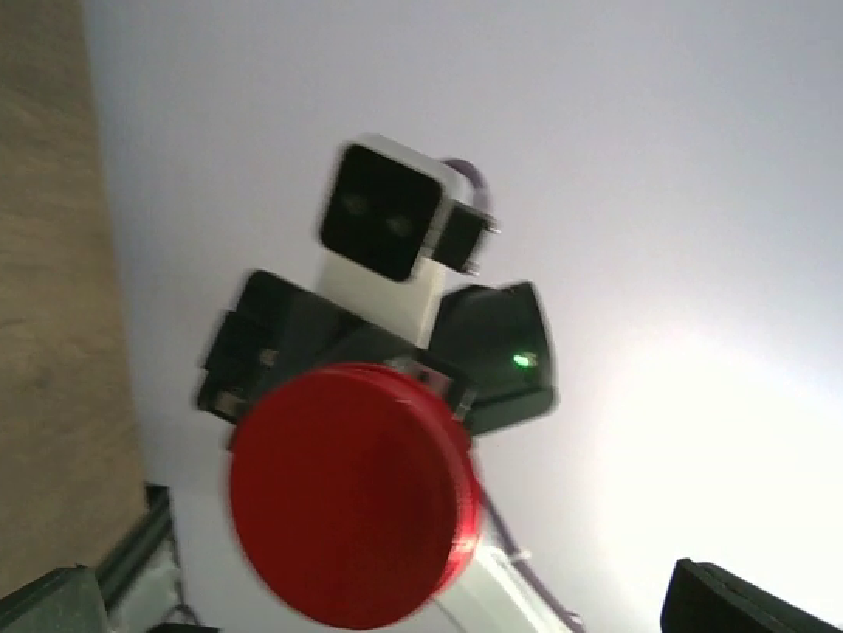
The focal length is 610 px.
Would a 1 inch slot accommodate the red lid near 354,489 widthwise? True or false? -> False
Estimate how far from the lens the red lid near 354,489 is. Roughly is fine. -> 6 inches
